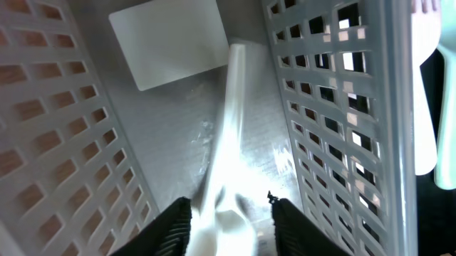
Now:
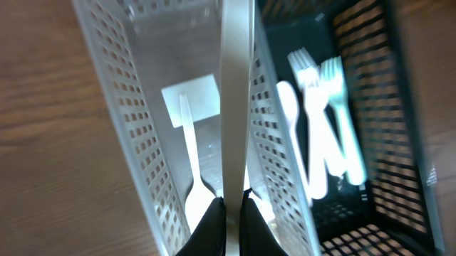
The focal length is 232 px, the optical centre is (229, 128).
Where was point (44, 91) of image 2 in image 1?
out of view
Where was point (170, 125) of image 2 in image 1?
[132, 85]
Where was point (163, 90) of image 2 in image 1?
[113, 15]
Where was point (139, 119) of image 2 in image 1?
[41, 79]
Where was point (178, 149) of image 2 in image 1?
[150, 130]
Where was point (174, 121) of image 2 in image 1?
[138, 76]
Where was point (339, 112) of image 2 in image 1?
[451, 66]
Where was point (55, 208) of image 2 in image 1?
out of view
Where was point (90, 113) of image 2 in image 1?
out of view
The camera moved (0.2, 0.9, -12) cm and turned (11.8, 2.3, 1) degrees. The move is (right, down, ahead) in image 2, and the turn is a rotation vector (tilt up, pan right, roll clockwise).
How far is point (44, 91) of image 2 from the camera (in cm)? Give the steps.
In image 1: out of view, so can't triangulate
Depth ≈ 23.9 cm
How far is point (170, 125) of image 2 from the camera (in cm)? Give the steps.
In image 1: (132, 85)
Lens distortion: small
Without the rotation = (132, 85) rotated by (-11.8, -2.3, -1) degrees = (122, 135)
Parallax in x = 122 − 170 = -48 px
Pixels from centre = 122 − 229 = -107 px
Depth = (focal length × move right − pixels from centre × move ahead) / parallax = (232 × 0.2 − (-107) × (-12)) / (-48) = (46.4 − 1284) / (-48) = -1237.6 / (-48) = 25.8 cm
